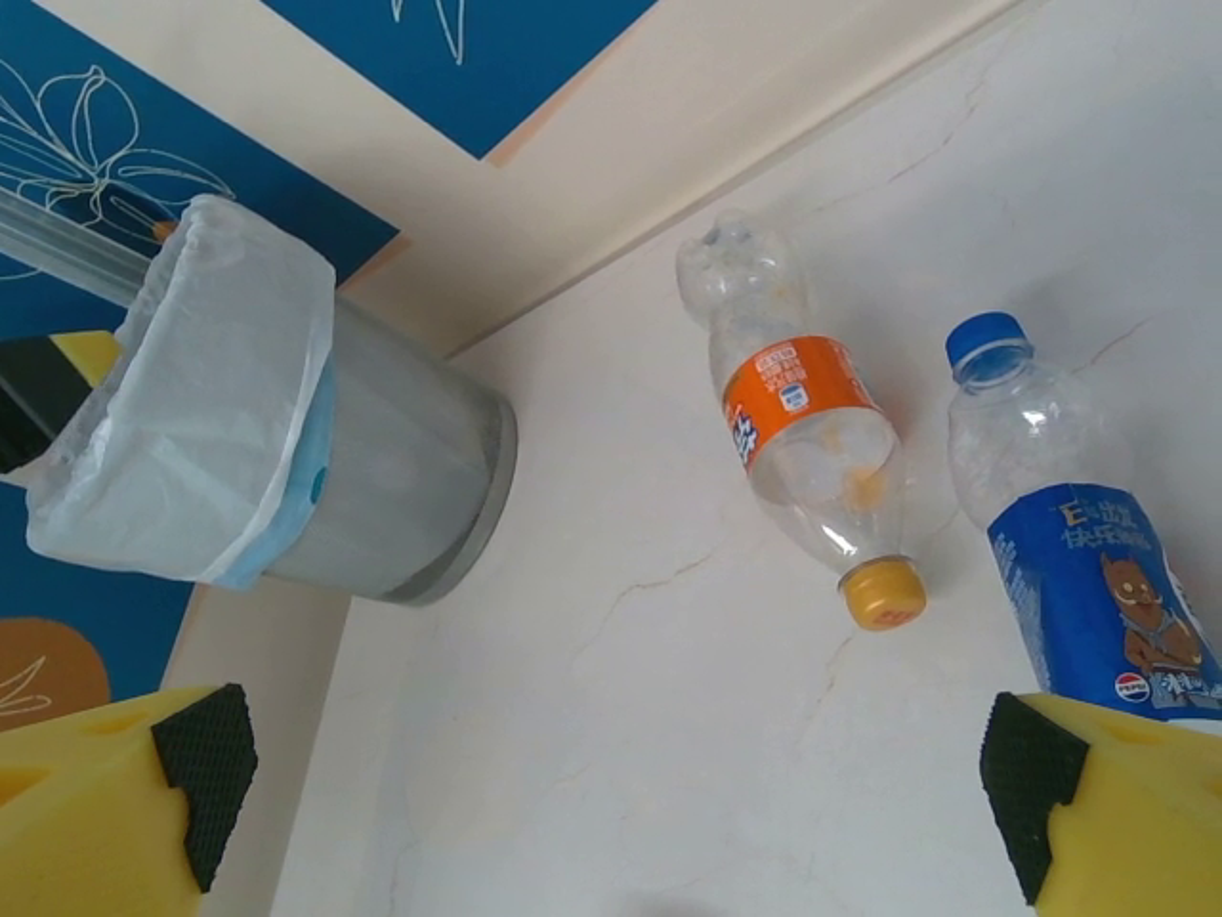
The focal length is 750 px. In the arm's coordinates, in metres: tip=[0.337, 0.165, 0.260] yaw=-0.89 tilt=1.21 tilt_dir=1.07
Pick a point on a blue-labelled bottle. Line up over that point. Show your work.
Blue-labelled bottle: pixel (1041, 463)
Where the gripper would land: (1167, 862)
Offset right in the image ≈ 0.018 m (measured parallel to the ground, though from here the point appears left of the landing spot)
Offset up in the image ≈ 0.117 m
Image right, in the arm's axes = (cos(yaw), sin(yaw)) = (cos(-0.89), sin(-0.89)) = (0.629, -0.777)
Image up, in the arm's axes = (-sin(yaw), cos(yaw)) = (0.777, 0.629)
Move = offset right × image right + offset up × image up = 0.018 × (0.629, -0.777) + 0.117 × (0.777, 0.629) = (0.102, 0.060) m
New position = tip + move = (0.337, 0.165) + (0.102, 0.060) = (0.439, 0.225) m
Length of the move = √(0.102² + 0.060²) = 0.118 m
Lined up already (within 0.02 m)? 0.118 ≥ 0.02, so no
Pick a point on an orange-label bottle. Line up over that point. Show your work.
Orange-label bottle: pixel (799, 377)
Where the gripper would land: (1167, 862)
Offset right in the image ≈ -0.062 m
Offset up in the image ≈ 0.195 m
Image right, in the arm's axes = (cos(yaw), sin(yaw)) = (cos(-0.89), sin(-0.89)) = (0.629, -0.777)
Image up, in the arm's axes = (-sin(yaw), cos(yaw)) = (0.777, 0.629)
Move = offset right × image right + offset up × image up = -0.062 × (0.629, -0.777) + 0.195 × (0.777, 0.629) = (0.113, 0.171) m
New position = tip + move = (0.337, 0.165) + (0.113, 0.171) = (0.450, 0.336) m
Length of the move = √(0.113² + 0.171²) = 0.205 m
Lined up already (within 0.02 m)? 0.205 ≥ 0.02, so no
